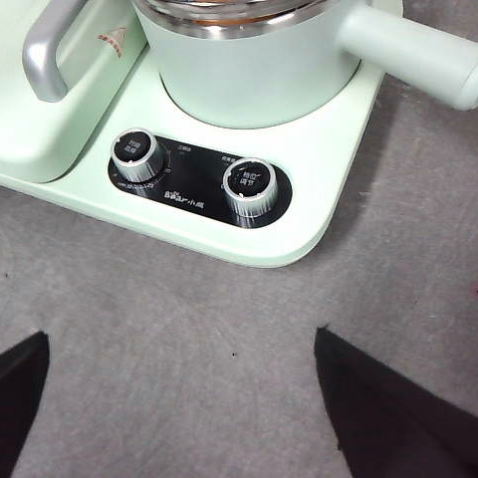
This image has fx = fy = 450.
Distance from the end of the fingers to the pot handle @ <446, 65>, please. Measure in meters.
0.210 meters
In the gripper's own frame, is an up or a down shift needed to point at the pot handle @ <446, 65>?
up
